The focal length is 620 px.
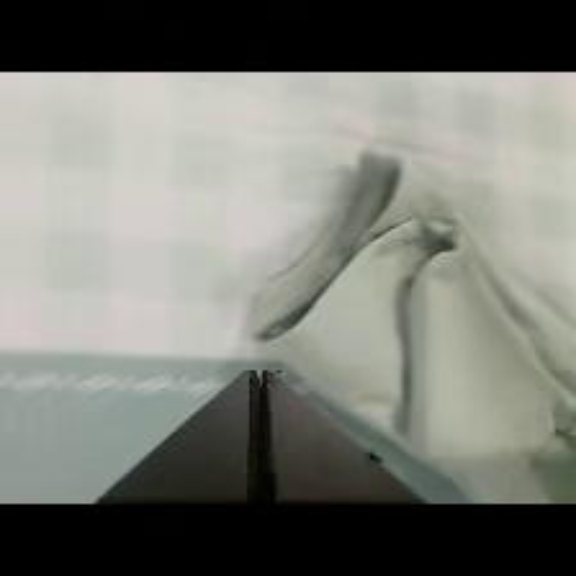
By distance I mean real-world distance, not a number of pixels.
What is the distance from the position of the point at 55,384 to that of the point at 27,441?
3.5cm

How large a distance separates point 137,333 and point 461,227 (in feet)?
0.876

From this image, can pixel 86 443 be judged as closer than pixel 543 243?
Yes

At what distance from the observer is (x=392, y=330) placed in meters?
0.454

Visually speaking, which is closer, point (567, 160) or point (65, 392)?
point (65, 392)

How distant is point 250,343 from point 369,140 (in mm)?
178

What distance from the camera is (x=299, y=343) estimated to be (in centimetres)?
42.4

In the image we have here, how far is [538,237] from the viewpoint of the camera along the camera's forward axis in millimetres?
518

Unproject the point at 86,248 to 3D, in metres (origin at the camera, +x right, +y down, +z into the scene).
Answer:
(-0.110, -0.030, 0.373)

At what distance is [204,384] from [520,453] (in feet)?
0.864

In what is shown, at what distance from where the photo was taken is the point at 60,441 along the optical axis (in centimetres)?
35.8

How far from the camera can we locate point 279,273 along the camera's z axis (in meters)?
0.422

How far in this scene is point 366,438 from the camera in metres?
0.439

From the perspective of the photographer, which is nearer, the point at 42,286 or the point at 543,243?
the point at 42,286

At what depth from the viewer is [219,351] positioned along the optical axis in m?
0.401

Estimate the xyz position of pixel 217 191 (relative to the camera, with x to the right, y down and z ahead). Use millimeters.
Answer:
(-34, -70, 408)

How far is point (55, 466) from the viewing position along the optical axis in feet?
1.168

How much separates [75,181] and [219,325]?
12.6cm

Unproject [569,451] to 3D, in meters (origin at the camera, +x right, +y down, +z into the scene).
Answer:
(0.245, 0.125, 0.503)

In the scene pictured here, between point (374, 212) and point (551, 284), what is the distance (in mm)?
180

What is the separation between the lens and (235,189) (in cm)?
41.4
